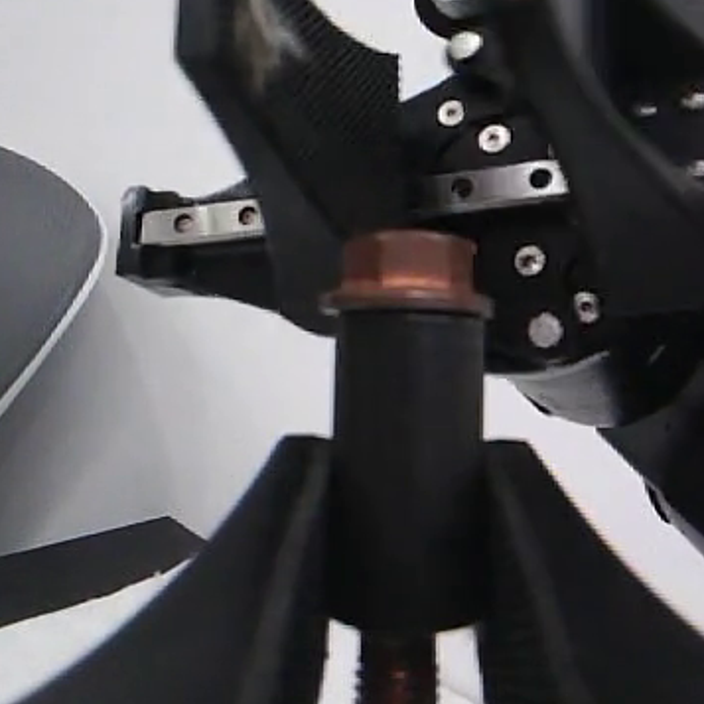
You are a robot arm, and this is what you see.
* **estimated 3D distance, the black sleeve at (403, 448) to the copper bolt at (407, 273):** 0.02 m
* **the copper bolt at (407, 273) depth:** 0.11 m
